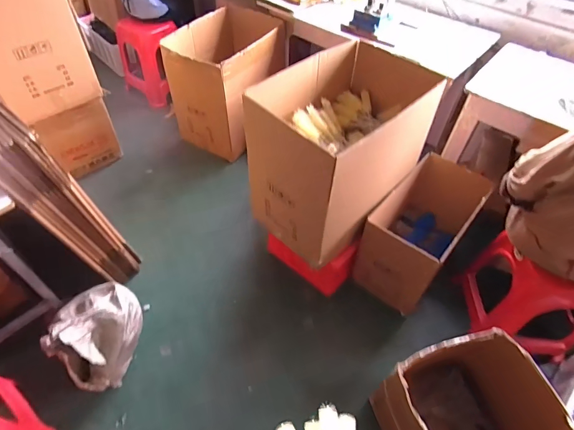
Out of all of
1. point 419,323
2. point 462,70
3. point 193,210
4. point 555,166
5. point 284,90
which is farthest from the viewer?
point 193,210

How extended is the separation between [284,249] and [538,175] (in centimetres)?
109.6

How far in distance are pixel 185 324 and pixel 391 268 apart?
946 millimetres

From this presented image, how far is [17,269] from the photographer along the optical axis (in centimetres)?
125.7

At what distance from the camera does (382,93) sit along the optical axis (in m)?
1.513

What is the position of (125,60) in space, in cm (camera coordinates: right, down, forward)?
(-112.8, -108.5, 254.8)

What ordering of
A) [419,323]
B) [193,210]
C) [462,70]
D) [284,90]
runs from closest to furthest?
[284,90], [419,323], [462,70], [193,210]

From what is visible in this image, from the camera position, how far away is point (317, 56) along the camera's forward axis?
140.5 cm

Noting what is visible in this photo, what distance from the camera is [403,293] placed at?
1.555 meters

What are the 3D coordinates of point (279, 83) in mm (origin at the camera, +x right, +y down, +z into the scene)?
(-26, -486, 1339)

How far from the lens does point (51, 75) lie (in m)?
1.689

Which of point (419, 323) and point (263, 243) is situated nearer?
point (419, 323)

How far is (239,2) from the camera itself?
2.309m

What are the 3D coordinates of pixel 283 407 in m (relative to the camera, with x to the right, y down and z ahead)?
(-0.014, 0.841, 1.579)

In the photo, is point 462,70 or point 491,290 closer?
point 491,290

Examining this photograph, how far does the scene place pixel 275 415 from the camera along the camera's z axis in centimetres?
156.2

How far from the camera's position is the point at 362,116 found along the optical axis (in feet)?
4.896

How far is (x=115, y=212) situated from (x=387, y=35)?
1.799 m

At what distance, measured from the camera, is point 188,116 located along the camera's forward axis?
213.7 centimetres

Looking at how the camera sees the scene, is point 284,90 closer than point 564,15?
Yes

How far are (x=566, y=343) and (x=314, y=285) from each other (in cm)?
105.3

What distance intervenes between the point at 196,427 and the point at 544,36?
96.40 inches

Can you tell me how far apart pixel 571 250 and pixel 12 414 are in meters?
1.900
